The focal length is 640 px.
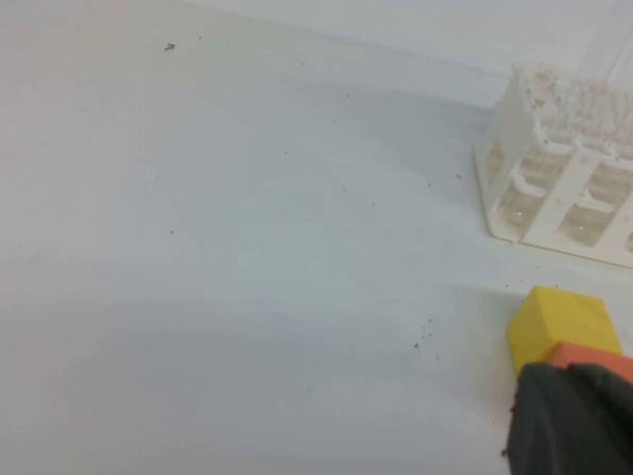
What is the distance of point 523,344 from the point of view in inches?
11.12

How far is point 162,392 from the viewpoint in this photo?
0.240 m

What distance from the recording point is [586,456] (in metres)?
0.080

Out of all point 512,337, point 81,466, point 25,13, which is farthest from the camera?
point 25,13

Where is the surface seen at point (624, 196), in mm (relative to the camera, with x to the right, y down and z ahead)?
(160, -21, 338)

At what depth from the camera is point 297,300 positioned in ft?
0.961

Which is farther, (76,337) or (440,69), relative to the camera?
(440,69)

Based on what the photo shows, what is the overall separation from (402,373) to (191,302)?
0.313 feet

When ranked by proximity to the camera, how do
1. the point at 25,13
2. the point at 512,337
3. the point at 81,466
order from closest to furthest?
the point at 81,466, the point at 512,337, the point at 25,13

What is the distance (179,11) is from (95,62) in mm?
131

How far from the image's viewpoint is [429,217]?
370 millimetres

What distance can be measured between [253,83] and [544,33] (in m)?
0.250

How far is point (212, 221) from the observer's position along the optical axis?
1.075 feet

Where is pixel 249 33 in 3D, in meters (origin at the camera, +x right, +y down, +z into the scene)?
(-0.055, -0.166, 0.535)

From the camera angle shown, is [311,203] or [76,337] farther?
[311,203]

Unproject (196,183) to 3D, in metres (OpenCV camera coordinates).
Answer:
(-0.065, -0.030, 0.352)

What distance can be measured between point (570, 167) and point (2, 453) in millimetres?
288

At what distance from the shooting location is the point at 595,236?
1.207ft

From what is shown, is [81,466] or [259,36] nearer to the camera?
[81,466]

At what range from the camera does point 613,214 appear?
34.9 cm

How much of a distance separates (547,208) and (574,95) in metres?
0.104

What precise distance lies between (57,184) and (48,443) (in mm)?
153

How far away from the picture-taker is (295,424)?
239 millimetres
